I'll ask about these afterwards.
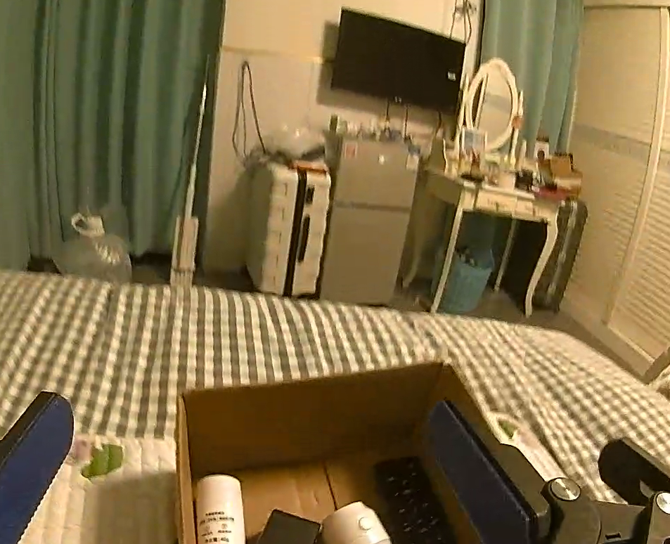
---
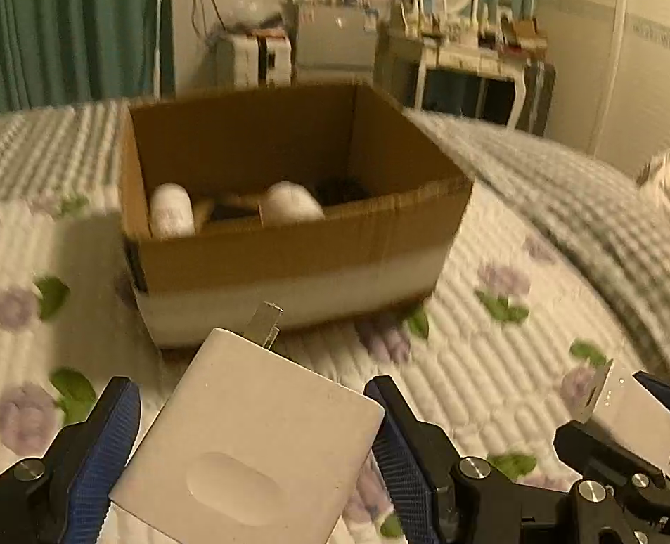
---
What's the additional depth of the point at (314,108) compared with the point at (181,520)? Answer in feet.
~1.0 feet
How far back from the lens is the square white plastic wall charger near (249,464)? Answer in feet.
~0.3 feet
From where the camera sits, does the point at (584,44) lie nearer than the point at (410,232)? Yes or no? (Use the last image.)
no
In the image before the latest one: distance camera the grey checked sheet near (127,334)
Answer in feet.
~1.5 feet
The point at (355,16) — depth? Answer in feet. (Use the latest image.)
~5.9 feet
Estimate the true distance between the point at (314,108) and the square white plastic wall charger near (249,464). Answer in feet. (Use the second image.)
~1.2 feet
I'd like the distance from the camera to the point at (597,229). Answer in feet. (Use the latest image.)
~1.3 feet
